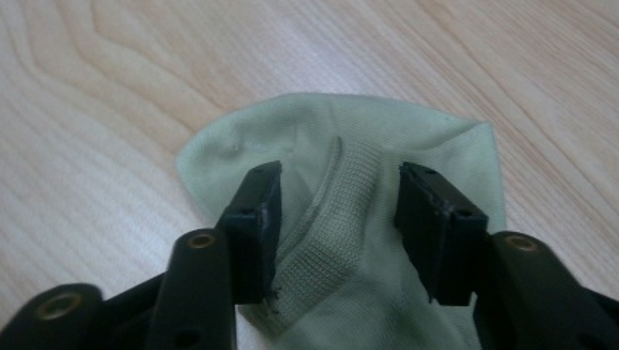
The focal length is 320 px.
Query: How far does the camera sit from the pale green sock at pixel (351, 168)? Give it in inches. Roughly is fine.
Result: Approximately 4 in.
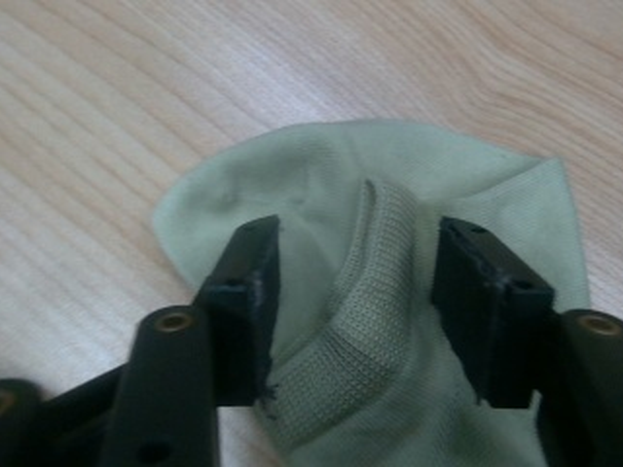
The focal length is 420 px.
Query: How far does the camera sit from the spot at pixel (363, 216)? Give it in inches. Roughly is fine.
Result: Approximately 4 in.
